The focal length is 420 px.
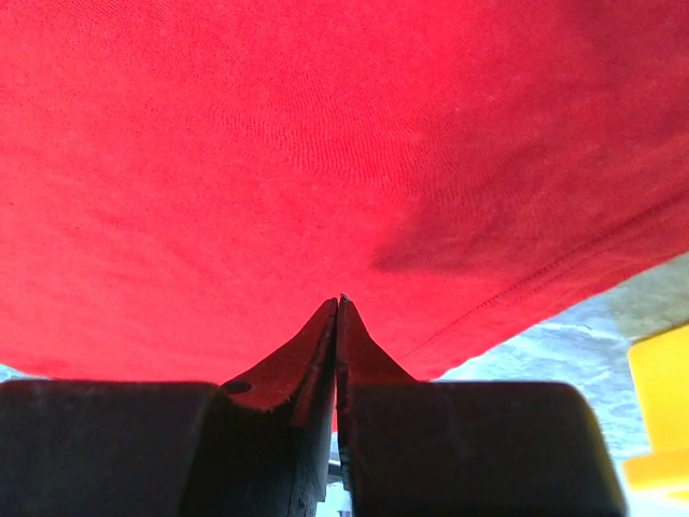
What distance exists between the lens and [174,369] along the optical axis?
0.864 ft

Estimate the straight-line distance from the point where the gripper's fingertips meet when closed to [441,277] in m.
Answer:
0.046

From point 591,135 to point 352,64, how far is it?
0.068m

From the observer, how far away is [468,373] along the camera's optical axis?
0.777 ft

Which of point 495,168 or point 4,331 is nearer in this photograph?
point 495,168

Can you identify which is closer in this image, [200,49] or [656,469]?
[200,49]

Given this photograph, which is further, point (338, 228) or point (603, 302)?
point (603, 302)

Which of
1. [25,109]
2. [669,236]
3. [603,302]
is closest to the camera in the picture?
[25,109]

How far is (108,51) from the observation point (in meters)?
0.105

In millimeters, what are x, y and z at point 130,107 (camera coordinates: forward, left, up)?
(117, 62, 42)

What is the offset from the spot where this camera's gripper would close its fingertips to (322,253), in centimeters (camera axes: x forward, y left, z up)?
(1.4, 0.6, 1.9)

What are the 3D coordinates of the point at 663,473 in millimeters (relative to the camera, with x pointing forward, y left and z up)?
(153, -113, -79)

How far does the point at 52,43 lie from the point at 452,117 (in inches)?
4.08

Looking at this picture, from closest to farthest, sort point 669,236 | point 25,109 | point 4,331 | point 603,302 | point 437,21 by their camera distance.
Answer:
point 437,21 < point 25,109 < point 669,236 < point 603,302 < point 4,331

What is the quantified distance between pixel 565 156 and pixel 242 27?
0.093 m

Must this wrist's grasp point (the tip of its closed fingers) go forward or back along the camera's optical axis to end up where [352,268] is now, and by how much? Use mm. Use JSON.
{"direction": "forward", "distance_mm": 20}

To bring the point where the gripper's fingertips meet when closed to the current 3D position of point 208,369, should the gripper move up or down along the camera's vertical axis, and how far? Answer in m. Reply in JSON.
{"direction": "down", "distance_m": 0.051}

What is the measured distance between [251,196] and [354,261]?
47mm

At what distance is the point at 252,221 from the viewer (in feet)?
0.495

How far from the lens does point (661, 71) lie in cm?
9.9

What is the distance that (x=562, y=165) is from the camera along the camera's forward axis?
0.405 ft

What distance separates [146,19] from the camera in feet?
0.323

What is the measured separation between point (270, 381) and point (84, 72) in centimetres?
9.6

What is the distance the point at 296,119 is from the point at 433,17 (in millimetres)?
44

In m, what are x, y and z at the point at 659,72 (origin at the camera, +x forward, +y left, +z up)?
(0.099, -0.073, 0.044)

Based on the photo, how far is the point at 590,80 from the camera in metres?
0.103

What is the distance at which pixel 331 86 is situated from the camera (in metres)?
0.109
